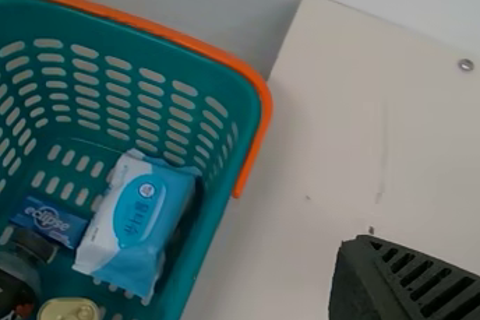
Input: What size is the light blue packet along its longest edge in cm?
Output: Looks like 13.6cm.
Input: Is the light blue packet more than 10cm wide, edge to edge? (yes/no)
Output: No
Input: Give the 3D distance separating the basket at pixel [35, 85] and the light blue packet at pixel [147, 199]. Report lengths in cm.
Output: Estimated: 16.0cm.
Input: Report the depth value at the light blue packet. Report lengths in cm.
Output: That's 54.2cm.
